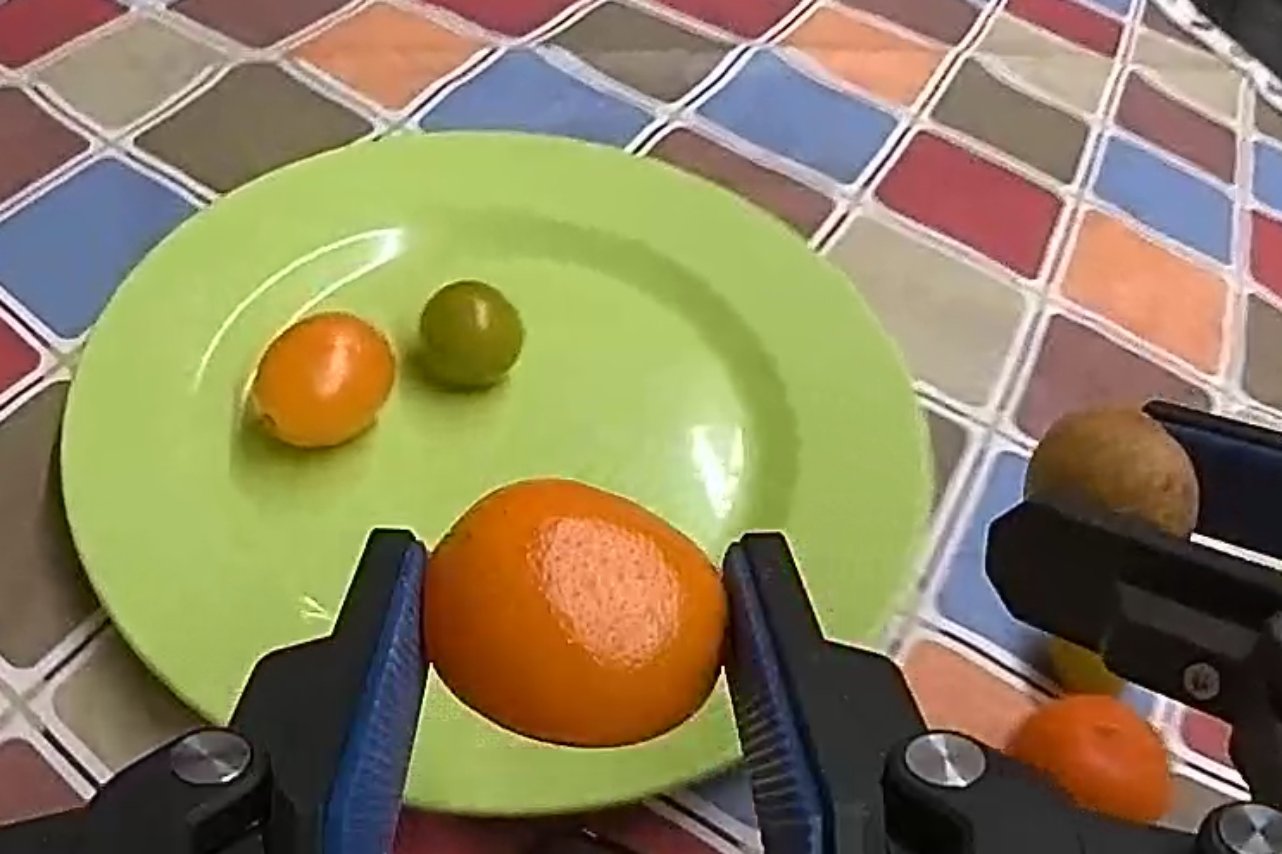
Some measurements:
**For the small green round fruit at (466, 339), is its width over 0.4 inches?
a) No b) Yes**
b

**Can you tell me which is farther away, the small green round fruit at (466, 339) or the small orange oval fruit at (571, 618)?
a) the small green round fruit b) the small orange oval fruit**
a

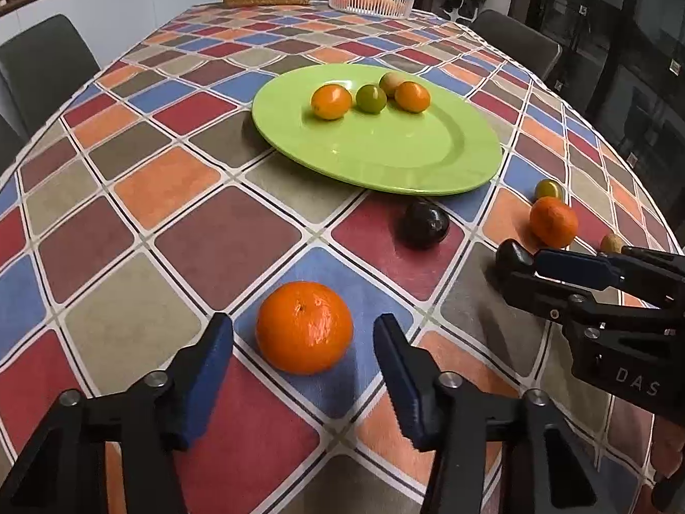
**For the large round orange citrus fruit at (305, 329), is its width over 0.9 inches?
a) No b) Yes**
b

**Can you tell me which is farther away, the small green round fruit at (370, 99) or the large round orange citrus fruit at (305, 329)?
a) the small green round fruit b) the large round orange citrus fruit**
a

